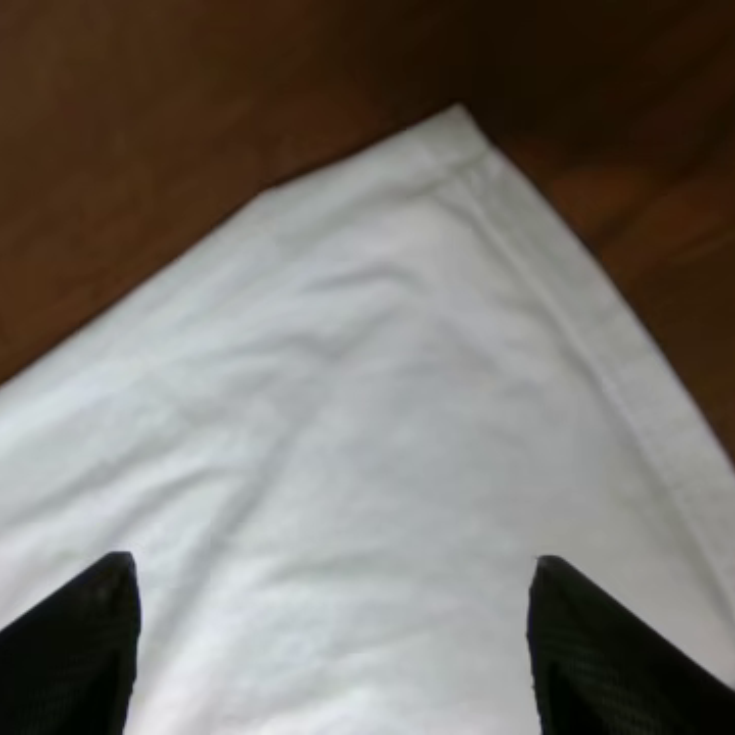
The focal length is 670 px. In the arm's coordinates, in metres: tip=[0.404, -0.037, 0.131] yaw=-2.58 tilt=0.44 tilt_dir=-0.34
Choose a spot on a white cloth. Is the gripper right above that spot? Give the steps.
White cloth: at (370, 411)
Spot straight below the gripper: (450, 432)
Offset right in the picture ≈ -0.028 m
Offset up in the picture ≈ 0.006 m
Picture right, in the arm's axes = (cos(yaw), sin(yaw)) = (cos(-2.58), sin(-2.58)) = (-0.846, -0.533)
Picture up, in the arm's axes = (-sin(yaw), cos(yaw)) = (0.533, -0.846)
Move = offset right × picture right + offset up × picture up = -0.028 × (-0.846, -0.533) + 0.006 × (0.533, -0.846) = (0.027, 0.010) m
Goal = tip + move = (0.404, -0.037) + (0.027, 0.010) = (0.431, -0.027) m
Length of the move = √(0.027² + 0.010²) = 0.029 m
Lined up (within 0.02 m)? 0.029 ≥ 0.02, so no
